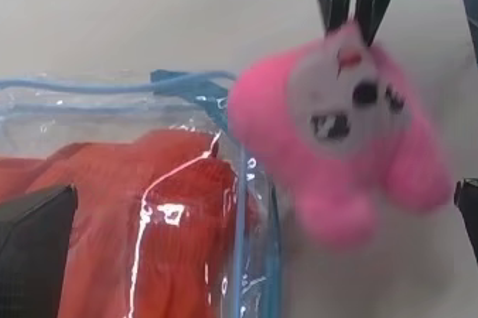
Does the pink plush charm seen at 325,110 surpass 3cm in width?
yep
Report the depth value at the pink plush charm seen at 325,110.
0.223m
